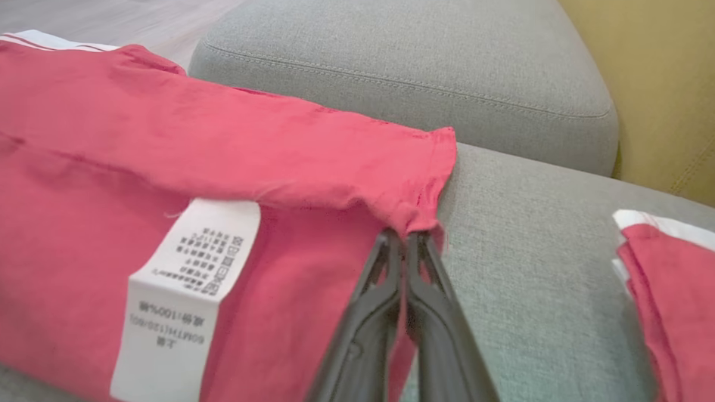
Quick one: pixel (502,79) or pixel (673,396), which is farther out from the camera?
pixel (502,79)
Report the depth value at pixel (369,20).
18.8 inches
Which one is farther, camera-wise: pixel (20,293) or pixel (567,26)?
pixel (567,26)
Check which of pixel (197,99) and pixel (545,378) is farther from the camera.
pixel (197,99)
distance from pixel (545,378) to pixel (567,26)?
25.2 inches
